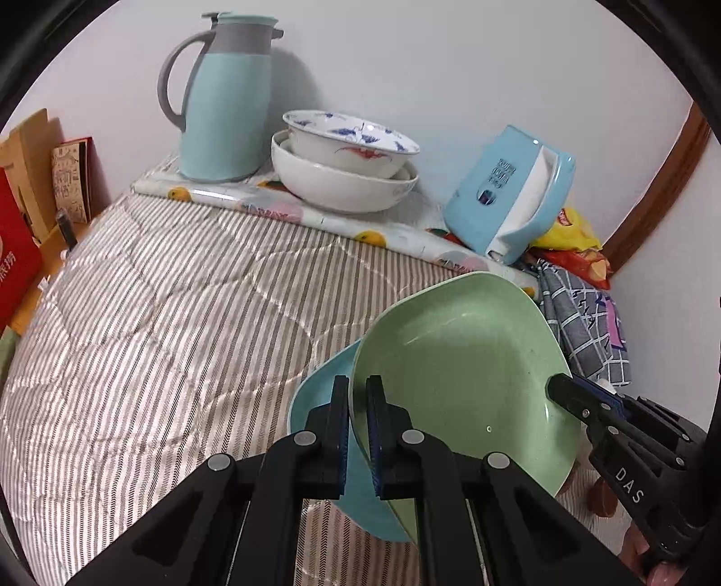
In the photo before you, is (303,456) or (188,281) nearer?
(303,456)

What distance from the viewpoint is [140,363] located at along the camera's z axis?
0.17 meters

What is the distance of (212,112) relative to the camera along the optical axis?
0.754ft

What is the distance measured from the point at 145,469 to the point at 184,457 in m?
0.04

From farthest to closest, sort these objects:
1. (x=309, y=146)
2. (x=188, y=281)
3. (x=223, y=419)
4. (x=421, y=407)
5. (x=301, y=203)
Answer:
(x=301, y=203) → (x=309, y=146) → (x=188, y=281) → (x=223, y=419) → (x=421, y=407)

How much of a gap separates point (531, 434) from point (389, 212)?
1.096 feet

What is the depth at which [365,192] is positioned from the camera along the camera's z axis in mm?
270

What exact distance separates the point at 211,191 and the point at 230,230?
0.203 feet

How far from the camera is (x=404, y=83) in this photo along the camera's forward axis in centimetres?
30.5

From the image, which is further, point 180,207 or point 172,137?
point 172,137

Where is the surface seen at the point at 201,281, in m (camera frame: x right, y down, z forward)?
(-0.144, -0.030, 0.229)

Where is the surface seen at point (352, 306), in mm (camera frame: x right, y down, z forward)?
(-3, -7, 266)

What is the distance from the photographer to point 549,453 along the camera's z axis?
5.02 inches

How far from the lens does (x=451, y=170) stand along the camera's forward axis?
416mm

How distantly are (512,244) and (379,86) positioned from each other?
303 mm

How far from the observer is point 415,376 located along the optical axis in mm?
145

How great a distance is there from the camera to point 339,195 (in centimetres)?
27.3
